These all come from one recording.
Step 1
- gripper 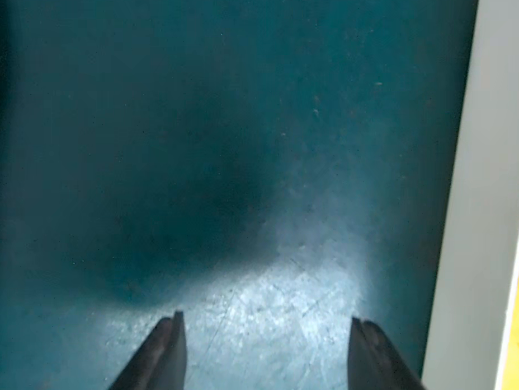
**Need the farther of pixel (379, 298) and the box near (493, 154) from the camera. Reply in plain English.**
Looking at pixel (379, 298) and the box near (493, 154), the one further back is pixel (379, 298).

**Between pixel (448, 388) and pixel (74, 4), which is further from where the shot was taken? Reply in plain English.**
Given pixel (74, 4) and pixel (448, 388), the farther one from the lens is pixel (448, 388).

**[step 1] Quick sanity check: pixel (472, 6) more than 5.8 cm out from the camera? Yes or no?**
Yes.

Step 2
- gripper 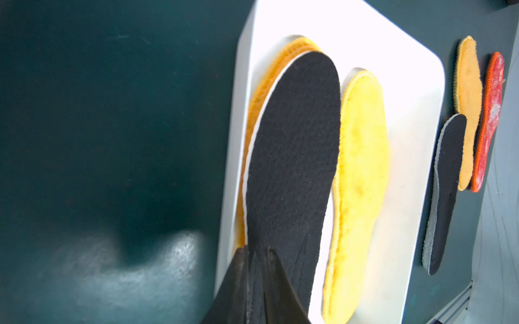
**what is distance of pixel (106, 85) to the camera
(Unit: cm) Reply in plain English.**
Pixel (106, 85) is at a depth of 8 cm.

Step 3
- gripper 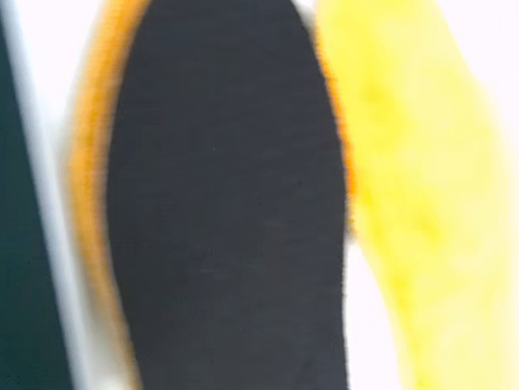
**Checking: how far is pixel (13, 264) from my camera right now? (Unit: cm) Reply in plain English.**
Pixel (13, 264) is at a depth of 15 cm.

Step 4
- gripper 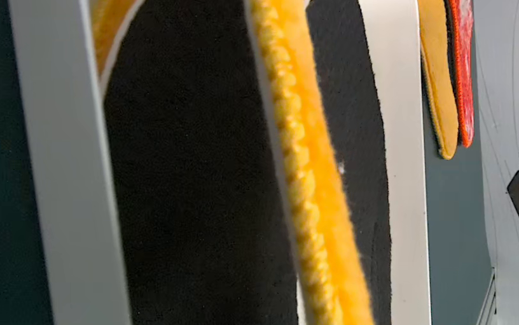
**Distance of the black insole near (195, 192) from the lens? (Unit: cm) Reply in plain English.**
The camera sees the black insole near (195, 192) at a depth of 12 cm.

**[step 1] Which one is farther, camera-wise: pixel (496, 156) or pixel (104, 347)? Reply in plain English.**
Looking at pixel (496, 156) and pixel (104, 347), the one further back is pixel (104, 347).

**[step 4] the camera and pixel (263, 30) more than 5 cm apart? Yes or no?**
Yes.

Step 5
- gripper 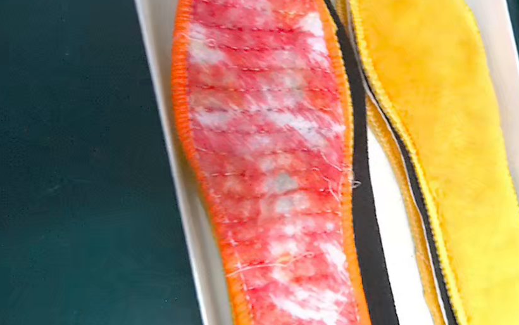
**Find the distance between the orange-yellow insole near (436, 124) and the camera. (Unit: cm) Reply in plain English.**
The depth of the orange-yellow insole near (436, 124) is 20 cm.

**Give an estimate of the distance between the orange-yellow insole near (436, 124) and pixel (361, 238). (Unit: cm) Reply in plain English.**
From the orange-yellow insole near (436, 124) to pixel (361, 238) it is 7 cm.

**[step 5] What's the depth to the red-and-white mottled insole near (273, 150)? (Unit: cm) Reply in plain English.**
The distance from the camera to the red-and-white mottled insole near (273, 150) is 18 cm.

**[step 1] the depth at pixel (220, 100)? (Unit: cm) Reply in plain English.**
Looking through the camera, pixel (220, 100) is about 13 cm away.

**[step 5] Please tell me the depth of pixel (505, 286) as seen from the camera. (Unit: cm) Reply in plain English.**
Pixel (505, 286) appears at a camera distance of 21 cm.

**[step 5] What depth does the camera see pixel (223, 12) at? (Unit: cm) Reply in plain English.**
The camera is separated from pixel (223, 12) by 19 cm.

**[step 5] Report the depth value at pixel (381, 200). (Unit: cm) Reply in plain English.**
The range from the camera to pixel (381, 200) is 22 cm.

